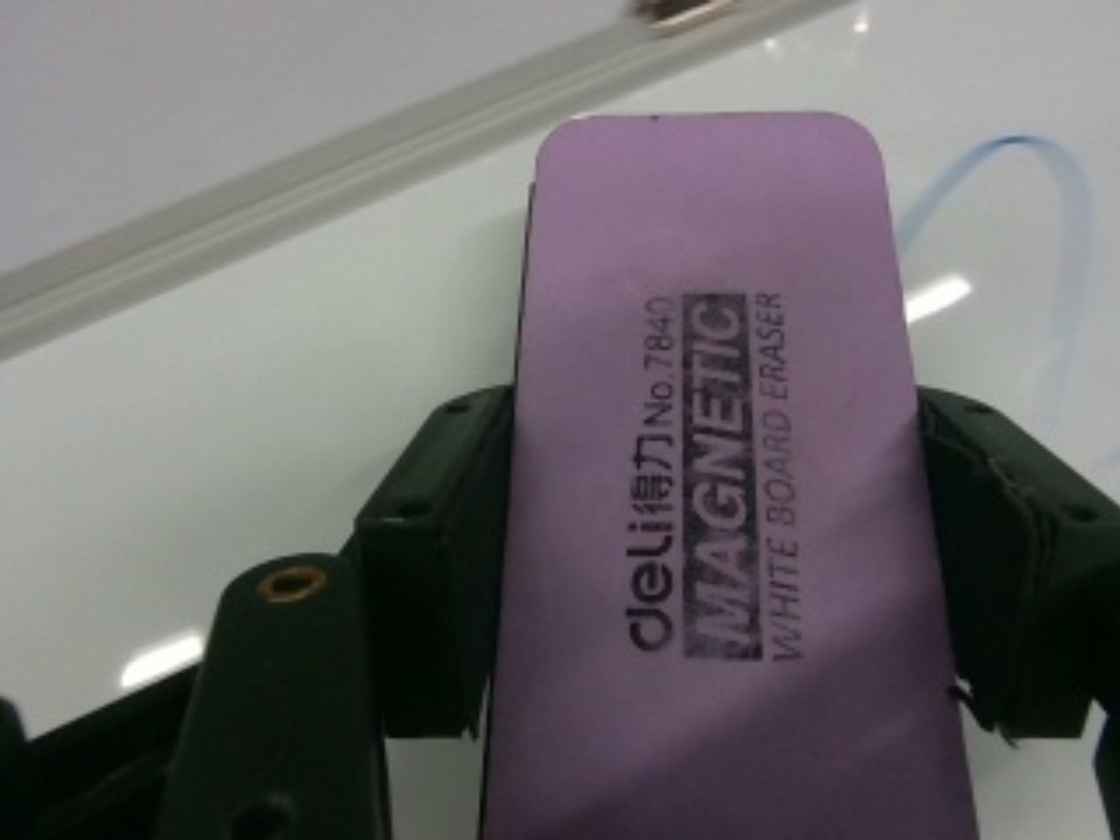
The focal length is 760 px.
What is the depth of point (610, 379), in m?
0.087
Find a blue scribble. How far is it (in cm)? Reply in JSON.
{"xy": [1076, 208], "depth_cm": 13.7}
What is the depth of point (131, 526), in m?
0.122
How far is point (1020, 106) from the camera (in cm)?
14.7
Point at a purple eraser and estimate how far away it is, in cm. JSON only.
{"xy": [722, 705], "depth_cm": 7.6}
